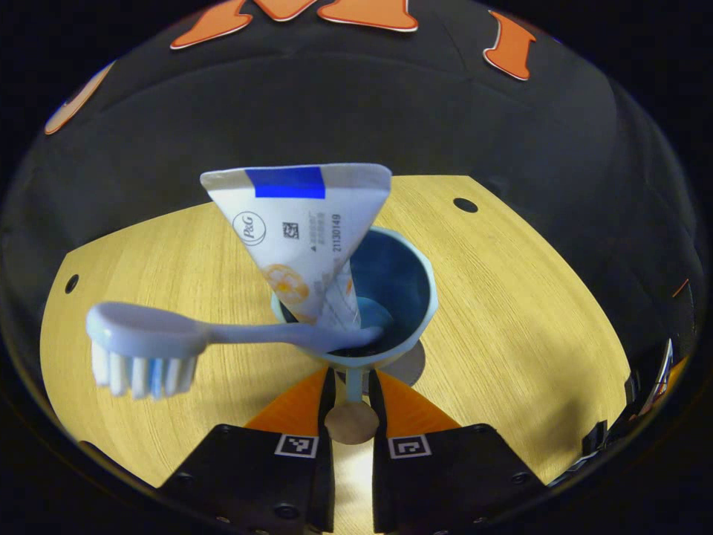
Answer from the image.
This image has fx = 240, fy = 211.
true distance pixel x=290, y=136 to the desk at x=525, y=319: 20.1 inches
the desk at x=525, y=319 depth (from camera): 10.6 inches
Euclidean pixel x=230, y=436–pixel x=365, y=148: 19.7 inches
distance from pixel x=368, y=122 to pixel x=268, y=182: 16.1 inches
